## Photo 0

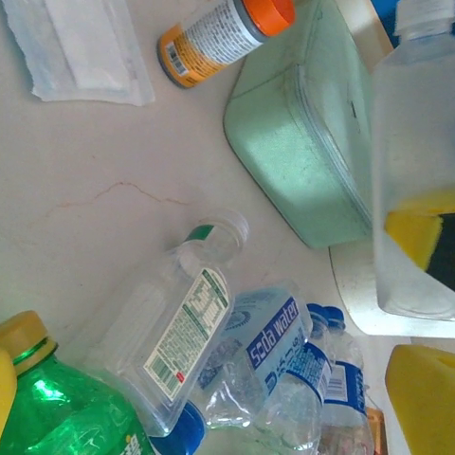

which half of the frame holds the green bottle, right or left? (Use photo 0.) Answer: left
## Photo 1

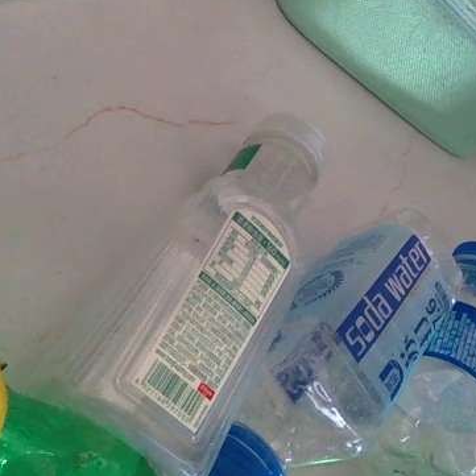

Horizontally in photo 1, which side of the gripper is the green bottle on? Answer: left
